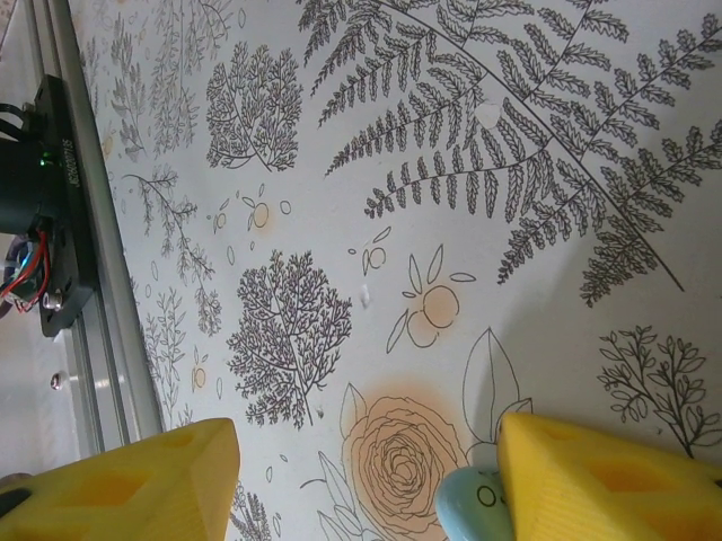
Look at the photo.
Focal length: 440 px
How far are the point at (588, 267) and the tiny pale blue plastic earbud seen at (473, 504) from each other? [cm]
Around 6 cm, point to point.

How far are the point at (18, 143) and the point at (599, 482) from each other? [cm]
Around 36 cm, point to point.

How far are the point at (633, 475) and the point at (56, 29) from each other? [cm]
Around 48 cm, point to point.

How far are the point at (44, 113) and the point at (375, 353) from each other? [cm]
Around 34 cm, point to point.

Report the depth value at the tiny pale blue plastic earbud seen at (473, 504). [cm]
Estimated at 9 cm.

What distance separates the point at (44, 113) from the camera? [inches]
Roughly 13 in from the viewpoint.

